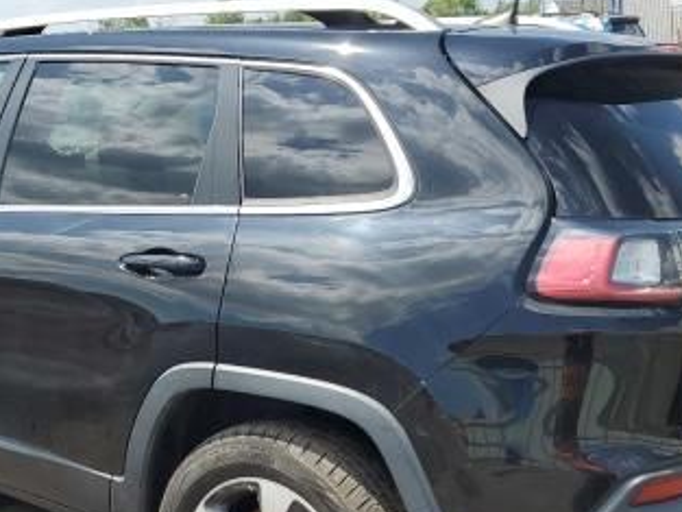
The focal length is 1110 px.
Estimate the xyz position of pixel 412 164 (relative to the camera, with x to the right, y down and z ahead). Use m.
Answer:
(0.17, -0.21, 2.63)

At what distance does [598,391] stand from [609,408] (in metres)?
0.04

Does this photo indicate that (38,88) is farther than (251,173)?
Yes

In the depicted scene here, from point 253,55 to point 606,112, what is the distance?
92 cm

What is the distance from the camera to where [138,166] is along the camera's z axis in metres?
3.08

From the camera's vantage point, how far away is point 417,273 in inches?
97.9

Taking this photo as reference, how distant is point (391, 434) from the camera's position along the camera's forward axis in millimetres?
2486

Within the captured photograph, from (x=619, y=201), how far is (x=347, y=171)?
64cm

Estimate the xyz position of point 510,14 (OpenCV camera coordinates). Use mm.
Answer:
(483, -689, 3277)

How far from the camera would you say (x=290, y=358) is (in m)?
2.62

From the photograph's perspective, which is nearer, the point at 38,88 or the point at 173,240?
the point at 173,240

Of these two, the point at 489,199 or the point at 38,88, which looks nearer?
the point at 489,199

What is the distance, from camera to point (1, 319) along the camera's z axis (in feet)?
10.5

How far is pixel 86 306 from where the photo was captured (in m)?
2.99

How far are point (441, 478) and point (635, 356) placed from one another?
1.61 ft

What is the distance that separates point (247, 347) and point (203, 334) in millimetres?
146

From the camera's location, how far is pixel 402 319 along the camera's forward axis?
8.11 ft

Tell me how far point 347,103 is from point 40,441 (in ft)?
4.45

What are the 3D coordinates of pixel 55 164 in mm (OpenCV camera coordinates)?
(-847, -272, 3261)

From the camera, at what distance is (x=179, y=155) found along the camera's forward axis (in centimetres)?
301

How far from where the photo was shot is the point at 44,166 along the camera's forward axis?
328 centimetres
